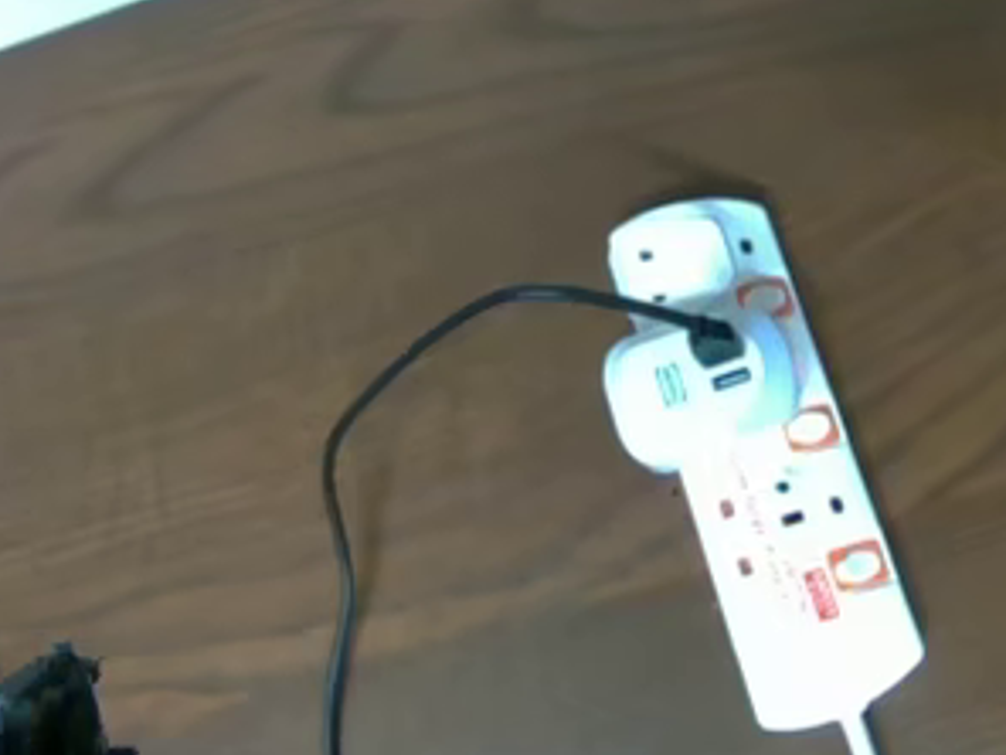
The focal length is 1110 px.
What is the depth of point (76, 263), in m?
0.53
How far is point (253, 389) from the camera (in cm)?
49.6
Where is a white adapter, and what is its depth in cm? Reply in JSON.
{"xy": [722, 406], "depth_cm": 40.1}
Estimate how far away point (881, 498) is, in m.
0.44
